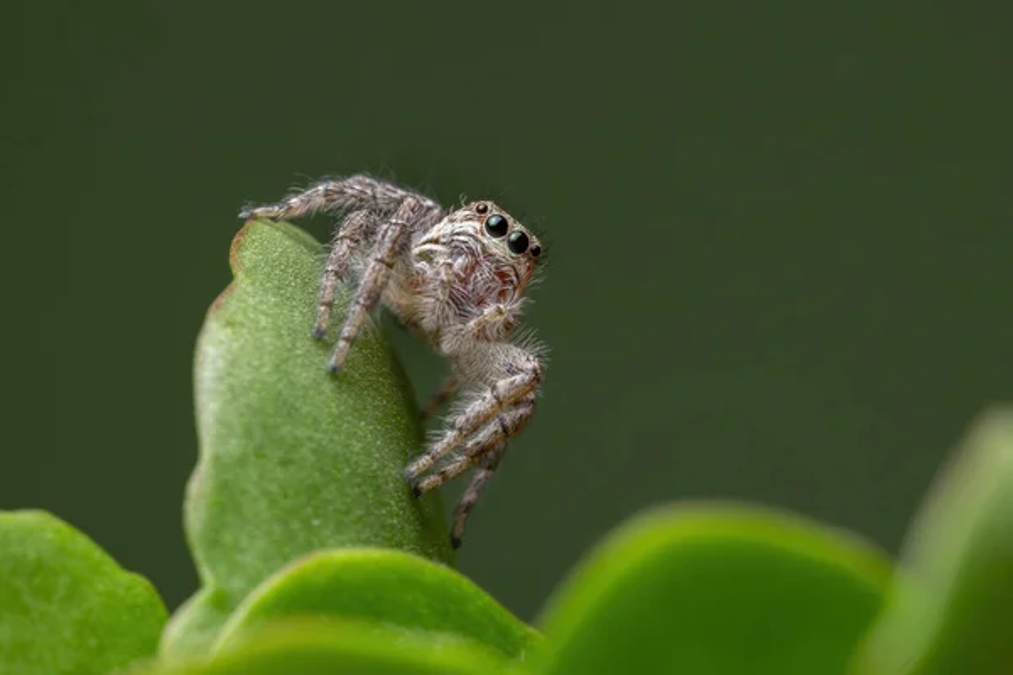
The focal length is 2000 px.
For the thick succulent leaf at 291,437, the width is 0.7 cm.
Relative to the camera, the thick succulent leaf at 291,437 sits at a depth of 6.0 cm.
